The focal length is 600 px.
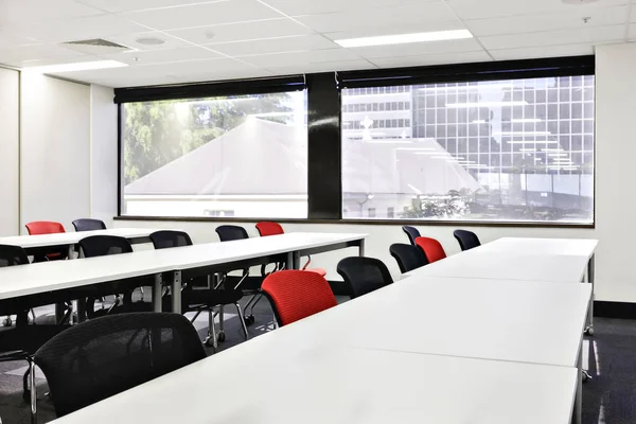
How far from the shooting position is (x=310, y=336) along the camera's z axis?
77.0 inches

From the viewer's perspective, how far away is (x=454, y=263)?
3863 millimetres

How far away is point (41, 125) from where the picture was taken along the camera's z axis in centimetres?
748

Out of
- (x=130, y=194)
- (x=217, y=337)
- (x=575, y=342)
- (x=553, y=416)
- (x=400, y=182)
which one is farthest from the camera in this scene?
(x=130, y=194)

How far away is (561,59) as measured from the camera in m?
6.45

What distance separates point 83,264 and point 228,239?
8.00 feet

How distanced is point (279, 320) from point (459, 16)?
12.0ft

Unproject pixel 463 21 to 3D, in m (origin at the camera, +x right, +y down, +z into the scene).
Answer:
(1.26, -1.65, 5.19)

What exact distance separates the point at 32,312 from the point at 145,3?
2895 mm

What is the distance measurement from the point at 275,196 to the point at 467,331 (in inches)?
235

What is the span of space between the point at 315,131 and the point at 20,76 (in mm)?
3617

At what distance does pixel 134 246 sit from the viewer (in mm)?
8312

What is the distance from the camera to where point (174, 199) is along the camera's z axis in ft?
27.9

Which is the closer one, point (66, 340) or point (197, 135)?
point (66, 340)

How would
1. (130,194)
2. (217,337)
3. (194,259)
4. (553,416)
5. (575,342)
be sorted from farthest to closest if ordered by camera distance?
(130,194) → (217,337) → (194,259) → (575,342) → (553,416)

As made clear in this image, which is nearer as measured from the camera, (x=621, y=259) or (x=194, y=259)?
(x=194, y=259)

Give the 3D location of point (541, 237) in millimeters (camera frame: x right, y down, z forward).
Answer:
(2405, 280, 6445)

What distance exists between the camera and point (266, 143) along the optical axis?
7945 millimetres

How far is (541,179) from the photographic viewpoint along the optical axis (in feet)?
22.1

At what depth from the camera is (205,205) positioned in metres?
8.31

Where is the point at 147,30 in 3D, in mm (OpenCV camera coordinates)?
(-1557, -1664, 5473)

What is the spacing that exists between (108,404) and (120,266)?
2306mm

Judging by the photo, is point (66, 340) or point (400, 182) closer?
point (66, 340)
